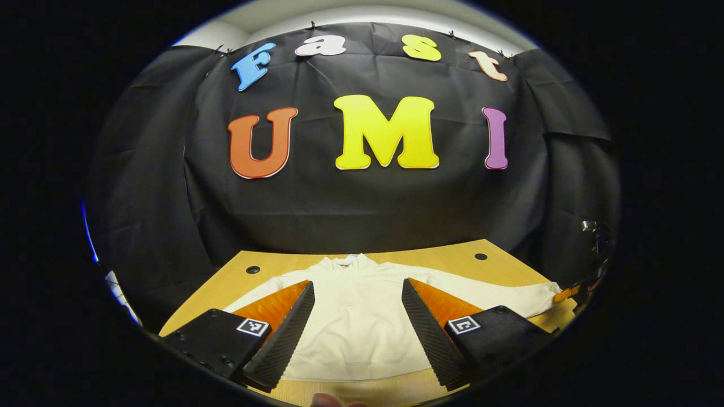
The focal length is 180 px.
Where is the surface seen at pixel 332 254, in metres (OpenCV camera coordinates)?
(-0.104, 0.200, 0.640)

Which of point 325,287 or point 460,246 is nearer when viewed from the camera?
point 325,287

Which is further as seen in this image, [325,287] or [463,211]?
[463,211]

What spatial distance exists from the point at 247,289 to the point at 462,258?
0.683 m

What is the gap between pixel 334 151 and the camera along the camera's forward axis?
542mm

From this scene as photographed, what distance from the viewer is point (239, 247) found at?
655 mm

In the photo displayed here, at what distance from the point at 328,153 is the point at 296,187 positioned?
0.551 ft

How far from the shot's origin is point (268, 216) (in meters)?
0.606

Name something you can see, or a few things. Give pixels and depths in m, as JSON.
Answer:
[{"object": "cream long-sleeved garment", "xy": [357, 323], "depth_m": 0.285}, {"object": "wooden table", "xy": [441, 260], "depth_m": 0.537}]

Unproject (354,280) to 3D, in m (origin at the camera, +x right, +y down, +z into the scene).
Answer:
(-0.016, 0.231, 0.461)

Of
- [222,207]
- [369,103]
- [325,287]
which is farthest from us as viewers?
[222,207]

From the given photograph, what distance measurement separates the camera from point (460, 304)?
0.088 metres

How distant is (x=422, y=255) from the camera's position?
0.586 metres

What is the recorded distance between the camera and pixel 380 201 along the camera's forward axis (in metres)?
0.578

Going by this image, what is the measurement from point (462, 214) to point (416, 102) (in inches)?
18.86

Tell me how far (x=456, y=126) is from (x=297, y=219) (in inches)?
26.19

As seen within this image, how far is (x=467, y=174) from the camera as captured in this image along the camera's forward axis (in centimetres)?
54.1

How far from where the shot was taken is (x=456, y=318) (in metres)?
0.074
